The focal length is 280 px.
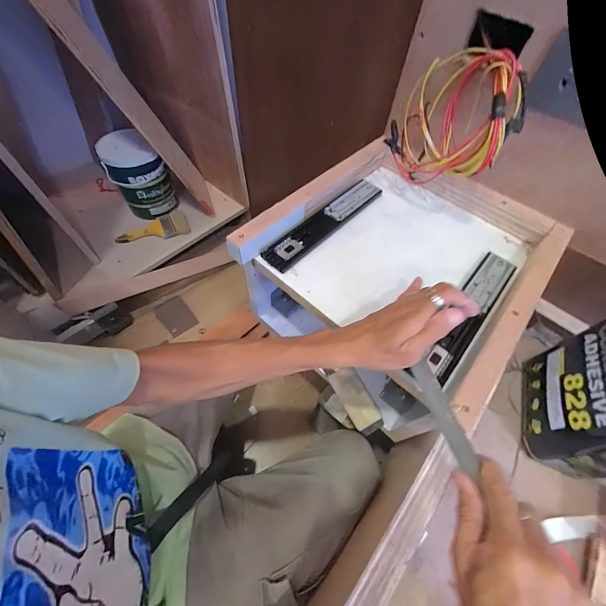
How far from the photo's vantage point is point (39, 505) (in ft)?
0.703

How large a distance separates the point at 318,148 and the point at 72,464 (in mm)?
1060

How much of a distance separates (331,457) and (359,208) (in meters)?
0.406

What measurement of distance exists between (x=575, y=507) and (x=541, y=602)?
32.1 cm

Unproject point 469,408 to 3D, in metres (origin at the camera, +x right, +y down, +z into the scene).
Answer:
(0.163, 0.103, 0.277)

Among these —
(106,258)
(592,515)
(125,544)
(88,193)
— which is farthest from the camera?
(88,193)

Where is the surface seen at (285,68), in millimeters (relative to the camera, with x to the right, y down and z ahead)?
(-51, -706, 849)

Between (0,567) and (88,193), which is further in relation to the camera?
(88,193)

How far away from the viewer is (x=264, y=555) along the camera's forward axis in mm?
359

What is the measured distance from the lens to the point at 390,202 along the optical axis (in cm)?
49.3

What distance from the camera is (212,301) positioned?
3.302 ft

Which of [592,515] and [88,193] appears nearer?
[592,515]

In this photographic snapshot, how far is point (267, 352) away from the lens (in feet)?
1.026

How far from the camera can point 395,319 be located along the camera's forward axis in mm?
288

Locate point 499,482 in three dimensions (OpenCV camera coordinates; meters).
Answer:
(0.158, 0.144, 0.227)

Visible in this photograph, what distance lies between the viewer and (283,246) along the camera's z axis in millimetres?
417

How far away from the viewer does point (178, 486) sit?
16.43 inches

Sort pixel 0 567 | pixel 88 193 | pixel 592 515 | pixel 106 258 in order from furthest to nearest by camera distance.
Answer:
pixel 88 193
pixel 106 258
pixel 592 515
pixel 0 567

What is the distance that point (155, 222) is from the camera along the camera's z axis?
3.302 feet

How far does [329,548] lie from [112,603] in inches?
10.19

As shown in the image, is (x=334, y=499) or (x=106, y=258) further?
(x=106, y=258)

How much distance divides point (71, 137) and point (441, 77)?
4.207 feet

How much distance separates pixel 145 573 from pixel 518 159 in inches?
28.15
